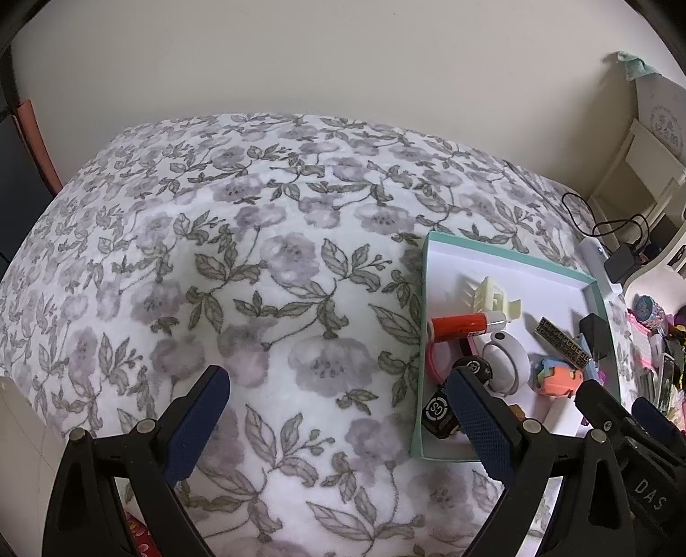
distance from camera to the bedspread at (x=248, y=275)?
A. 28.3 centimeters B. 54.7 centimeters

A.

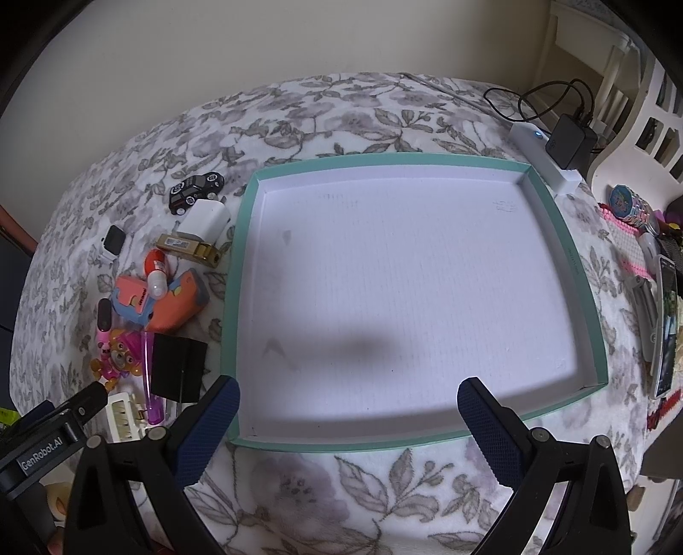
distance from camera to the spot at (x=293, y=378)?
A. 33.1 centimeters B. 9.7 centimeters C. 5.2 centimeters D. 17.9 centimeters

D.

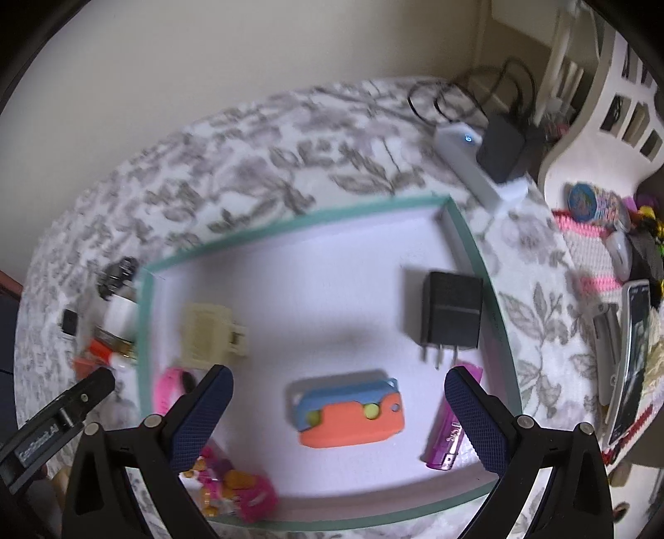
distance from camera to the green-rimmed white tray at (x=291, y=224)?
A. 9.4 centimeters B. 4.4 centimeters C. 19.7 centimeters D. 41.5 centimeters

C.

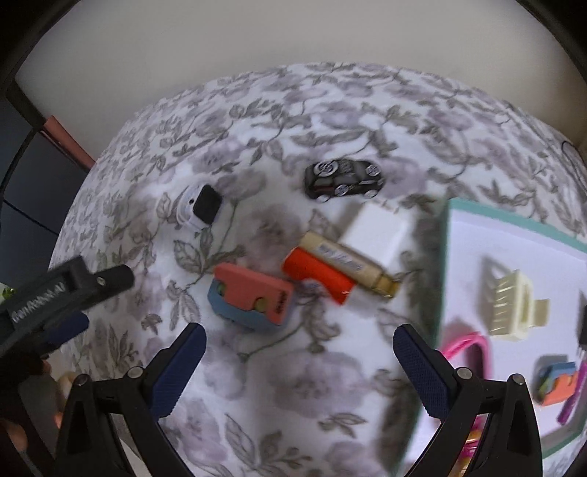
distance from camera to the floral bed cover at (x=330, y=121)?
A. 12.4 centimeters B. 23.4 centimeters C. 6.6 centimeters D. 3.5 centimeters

B.

